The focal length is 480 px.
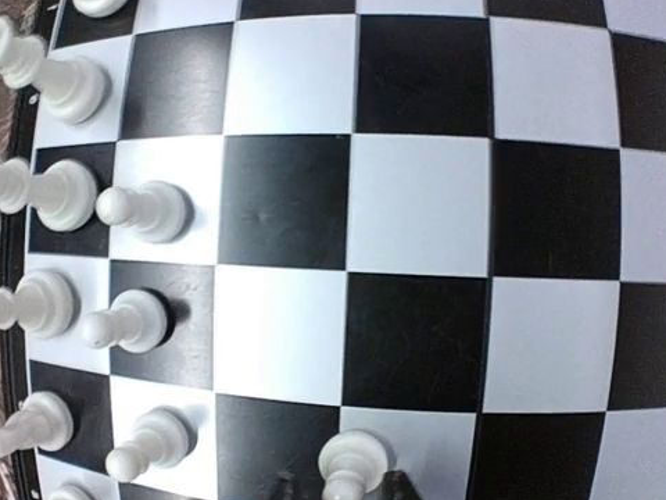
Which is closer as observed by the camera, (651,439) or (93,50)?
(651,439)

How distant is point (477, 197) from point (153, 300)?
0.265ft

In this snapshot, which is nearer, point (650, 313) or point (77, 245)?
point (650, 313)

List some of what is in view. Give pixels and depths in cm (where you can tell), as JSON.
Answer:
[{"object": "board", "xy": [422, 209], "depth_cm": 10.5}, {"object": "pawn", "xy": [353, 471]}]

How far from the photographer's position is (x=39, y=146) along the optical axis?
12.1 cm

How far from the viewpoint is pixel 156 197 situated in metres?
0.106

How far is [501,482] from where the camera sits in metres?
0.101

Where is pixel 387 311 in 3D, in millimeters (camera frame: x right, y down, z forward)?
(12, 14, 106)

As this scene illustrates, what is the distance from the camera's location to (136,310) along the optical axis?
0.108 m

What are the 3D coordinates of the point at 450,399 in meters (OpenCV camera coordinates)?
(0.027, 0.034, 0.103)

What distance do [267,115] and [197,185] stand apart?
24 mm

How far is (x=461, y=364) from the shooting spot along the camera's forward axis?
0.338 ft

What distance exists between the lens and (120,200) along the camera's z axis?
9.2cm

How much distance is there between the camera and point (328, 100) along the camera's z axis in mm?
108

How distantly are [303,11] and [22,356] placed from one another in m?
0.127

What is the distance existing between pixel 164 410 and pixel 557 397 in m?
0.097

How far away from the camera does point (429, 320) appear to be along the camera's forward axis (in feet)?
0.342
